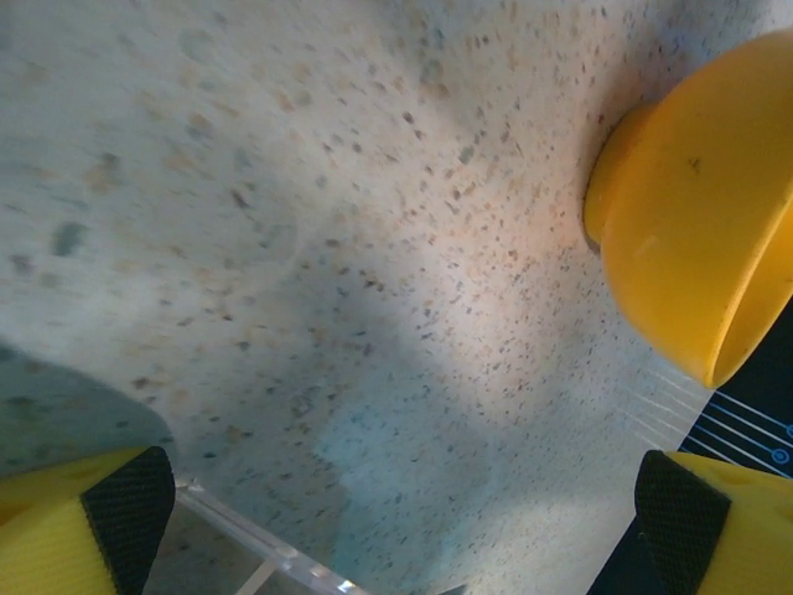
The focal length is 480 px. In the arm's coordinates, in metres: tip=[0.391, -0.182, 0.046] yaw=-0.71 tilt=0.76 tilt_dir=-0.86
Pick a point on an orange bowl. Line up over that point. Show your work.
Orange bowl: at (694, 211)
Spot straight below the gripper: (305, 385)
Offset right in the picture ≈ 0.092 m
Offset up in the picture ≈ 0.031 m
Picture right, in the arm's axes = (cos(yaw), sin(yaw)) = (cos(-0.71), sin(-0.71)) = (0.758, -0.652)
Picture up, in the arm's axes = (-sin(yaw), cos(yaw)) = (0.652, 0.758)
Move = offset right · picture right + offset up · picture up = 0.092 · (0.758, -0.652) + 0.031 · (0.652, 0.758) = (0.090, -0.036) m
Goal = tip + move = (0.391, -0.182) + (0.090, -0.036) = (0.481, -0.218) m
Length of the move = √(0.090² + (-0.036)²) = 0.097 m
Lined up already (within 0.02 m)? 0.097 ≥ 0.02, so no
